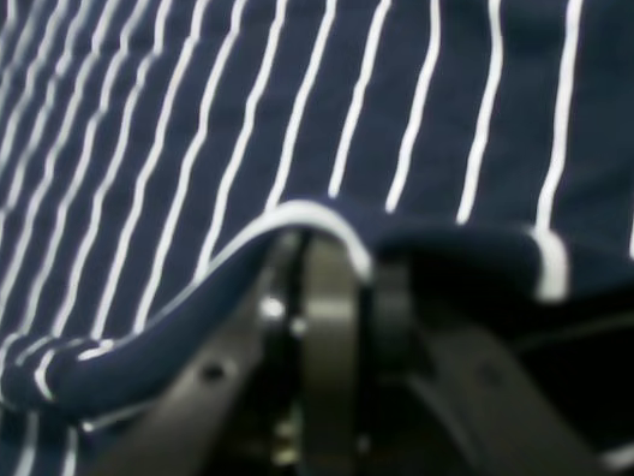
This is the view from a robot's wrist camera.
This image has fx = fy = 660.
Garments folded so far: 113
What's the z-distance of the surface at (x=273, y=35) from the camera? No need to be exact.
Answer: 0.30 m.
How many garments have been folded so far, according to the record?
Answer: 113 garments
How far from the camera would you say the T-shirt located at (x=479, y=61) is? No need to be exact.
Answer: 0.24 m, roughly.
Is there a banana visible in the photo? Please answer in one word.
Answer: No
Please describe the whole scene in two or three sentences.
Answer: The photo is a blurry close-up of dark navy fabric with thin white stripes, which fills the upper part of the view. The edge of the fabric is raised and folded near the centre. Below it, the out-of-focus parts of a gripper extend in from the bottom of the image.
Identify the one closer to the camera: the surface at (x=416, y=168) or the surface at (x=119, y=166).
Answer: The surface at (x=416, y=168).
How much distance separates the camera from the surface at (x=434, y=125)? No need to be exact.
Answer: Roughly 0.23 m.
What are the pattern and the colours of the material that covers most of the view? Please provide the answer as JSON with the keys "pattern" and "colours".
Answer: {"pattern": "striped", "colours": ["navy blue", "white"]}
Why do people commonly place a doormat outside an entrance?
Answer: A doormat allows people to wipe dirt and moisture from their footwear before they go inside.
